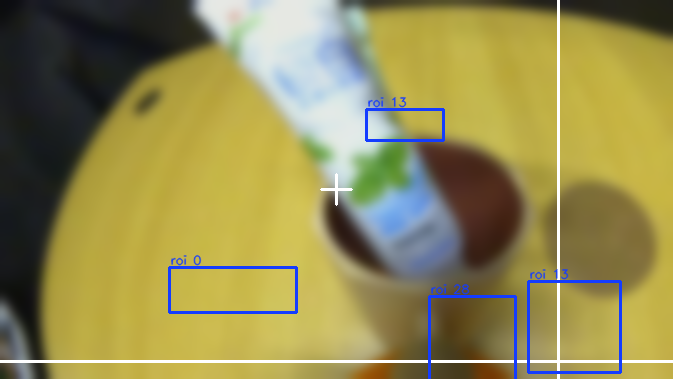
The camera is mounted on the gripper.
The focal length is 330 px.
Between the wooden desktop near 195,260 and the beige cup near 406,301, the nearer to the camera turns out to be the beige cup.
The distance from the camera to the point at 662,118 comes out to 7.6 in.
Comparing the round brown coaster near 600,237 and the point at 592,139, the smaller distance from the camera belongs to the round brown coaster near 600,237.
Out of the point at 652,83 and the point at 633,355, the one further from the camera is the point at 652,83.
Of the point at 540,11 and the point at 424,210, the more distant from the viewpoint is the point at 540,11.
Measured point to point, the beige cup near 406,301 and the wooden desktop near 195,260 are 9.0 in apart.
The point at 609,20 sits 11.3 in from the camera.
